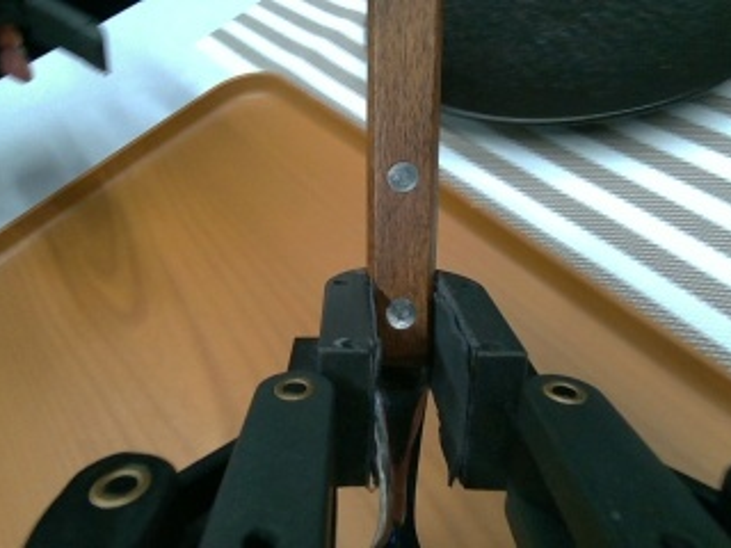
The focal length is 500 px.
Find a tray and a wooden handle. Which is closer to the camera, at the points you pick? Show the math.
Tray: at (87, 345), depth ≈ 23.2 cm
Wooden handle: at (400, 199), depth ≈ 8.9 cm
Comparison: 8.9 < 23.2
Closer: wooden handle
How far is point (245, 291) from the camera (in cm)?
22.7
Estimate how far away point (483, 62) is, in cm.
26.6
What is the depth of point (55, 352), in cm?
23.4
